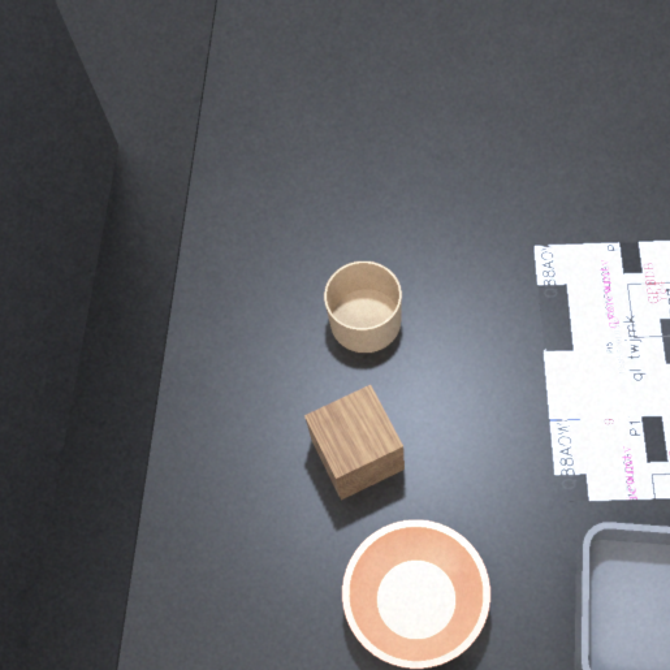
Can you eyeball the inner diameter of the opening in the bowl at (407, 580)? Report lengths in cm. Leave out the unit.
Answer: 9
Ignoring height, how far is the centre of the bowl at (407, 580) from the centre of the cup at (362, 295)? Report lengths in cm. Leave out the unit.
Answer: 22
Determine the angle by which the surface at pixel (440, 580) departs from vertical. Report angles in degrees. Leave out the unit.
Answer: 89
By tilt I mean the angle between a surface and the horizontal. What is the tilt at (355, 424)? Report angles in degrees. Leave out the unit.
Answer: 0
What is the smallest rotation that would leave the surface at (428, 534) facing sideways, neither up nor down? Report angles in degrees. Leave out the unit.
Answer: 33
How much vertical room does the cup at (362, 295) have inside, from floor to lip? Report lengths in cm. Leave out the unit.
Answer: 4
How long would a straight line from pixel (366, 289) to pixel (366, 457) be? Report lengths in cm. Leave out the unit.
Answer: 16
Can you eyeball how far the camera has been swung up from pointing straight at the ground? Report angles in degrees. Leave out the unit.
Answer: 25
